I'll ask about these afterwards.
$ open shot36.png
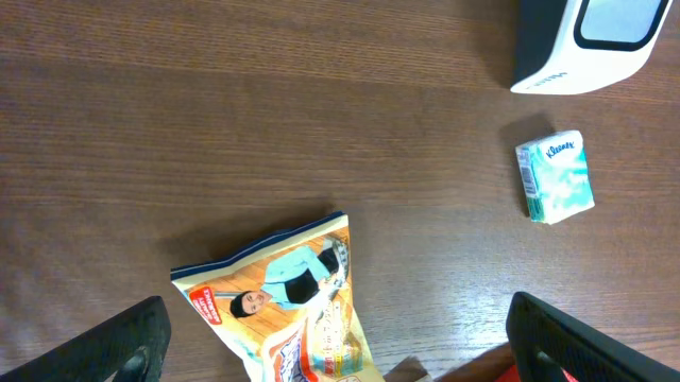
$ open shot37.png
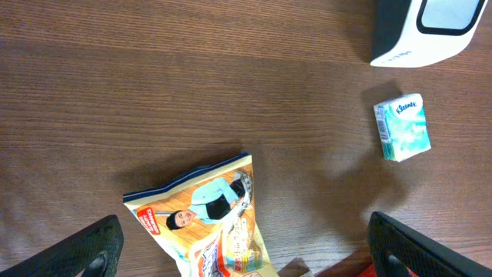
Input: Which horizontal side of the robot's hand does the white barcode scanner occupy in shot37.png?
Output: right
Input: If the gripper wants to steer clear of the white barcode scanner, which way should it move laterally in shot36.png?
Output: left
